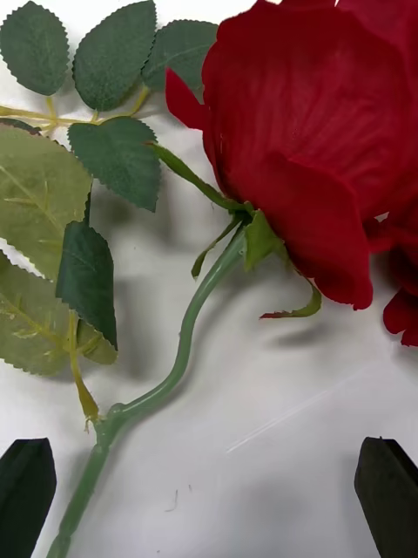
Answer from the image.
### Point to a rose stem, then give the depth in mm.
column 183, row 350, 129 mm

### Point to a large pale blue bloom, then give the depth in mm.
This image doesn't seem to have a large pale blue bloom in it.

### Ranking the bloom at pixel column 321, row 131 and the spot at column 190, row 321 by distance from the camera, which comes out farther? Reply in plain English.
When the bloom at pixel column 321, row 131 and the spot at column 190, row 321 are compared by camera distance, the farther is the spot at column 190, row 321.

